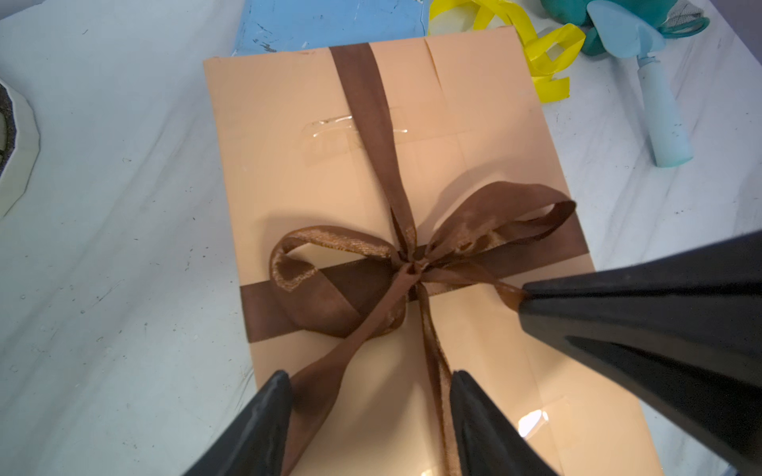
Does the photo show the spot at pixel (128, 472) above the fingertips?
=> No.
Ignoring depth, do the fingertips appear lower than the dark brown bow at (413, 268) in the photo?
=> Yes.
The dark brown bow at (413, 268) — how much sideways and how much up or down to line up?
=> 1.6 cm to the right, then 2.8 cm up.
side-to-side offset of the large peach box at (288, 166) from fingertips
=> 3.8 cm to the left.
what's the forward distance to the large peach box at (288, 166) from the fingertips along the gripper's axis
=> Approximately 5.4 cm.
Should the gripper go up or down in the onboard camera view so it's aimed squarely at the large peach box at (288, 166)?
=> Up.
